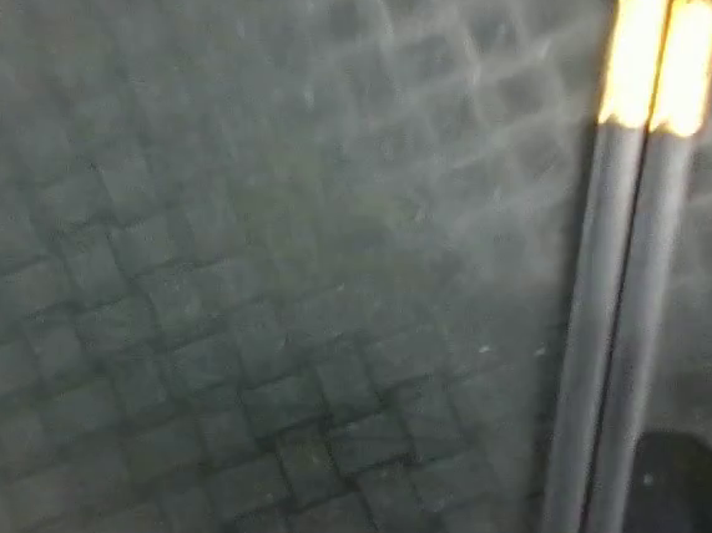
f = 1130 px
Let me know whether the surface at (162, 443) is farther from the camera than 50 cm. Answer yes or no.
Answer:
no
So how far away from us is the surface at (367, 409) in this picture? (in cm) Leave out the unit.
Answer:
19.6
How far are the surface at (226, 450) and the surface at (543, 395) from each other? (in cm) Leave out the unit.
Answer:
5.5
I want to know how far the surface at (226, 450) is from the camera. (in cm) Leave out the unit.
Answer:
19.6
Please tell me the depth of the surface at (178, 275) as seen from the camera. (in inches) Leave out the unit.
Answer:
7.6
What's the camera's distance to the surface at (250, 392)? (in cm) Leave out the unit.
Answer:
19.5
